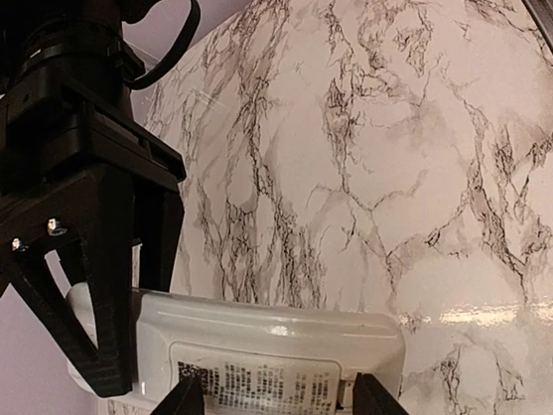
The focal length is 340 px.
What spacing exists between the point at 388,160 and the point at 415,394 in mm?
181

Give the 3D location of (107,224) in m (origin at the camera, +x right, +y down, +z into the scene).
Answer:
(-0.051, 0.005, 0.093)

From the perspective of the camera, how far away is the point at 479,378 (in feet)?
0.542

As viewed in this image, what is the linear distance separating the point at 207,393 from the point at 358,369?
5.0cm

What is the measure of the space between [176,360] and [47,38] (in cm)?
14.2

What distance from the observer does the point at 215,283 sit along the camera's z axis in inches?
14.19

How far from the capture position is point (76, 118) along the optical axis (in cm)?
8.8

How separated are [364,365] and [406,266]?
0.494 feet

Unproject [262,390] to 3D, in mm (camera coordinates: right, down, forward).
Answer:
(-4, 57, 94)

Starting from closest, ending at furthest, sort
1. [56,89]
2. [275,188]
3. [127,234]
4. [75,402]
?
[56,89] < [127,234] < [275,188] < [75,402]

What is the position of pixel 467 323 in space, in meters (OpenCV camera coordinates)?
(0.124, 0.074, 0.184)

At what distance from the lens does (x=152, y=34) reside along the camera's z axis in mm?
684

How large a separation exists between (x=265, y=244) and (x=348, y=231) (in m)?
0.093

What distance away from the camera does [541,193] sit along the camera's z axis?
173 millimetres

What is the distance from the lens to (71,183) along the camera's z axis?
0.292 ft

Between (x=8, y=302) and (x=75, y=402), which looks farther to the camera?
(x=75, y=402)

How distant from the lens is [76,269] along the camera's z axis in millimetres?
131

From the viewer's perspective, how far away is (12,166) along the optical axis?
83mm

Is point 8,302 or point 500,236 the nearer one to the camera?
point 500,236

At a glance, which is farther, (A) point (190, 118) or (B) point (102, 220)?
(A) point (190, 118)

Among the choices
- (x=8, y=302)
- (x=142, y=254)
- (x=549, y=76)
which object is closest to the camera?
(x=142, y=254)

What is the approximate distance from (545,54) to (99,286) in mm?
319

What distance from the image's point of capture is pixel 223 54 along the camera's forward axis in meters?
0.536
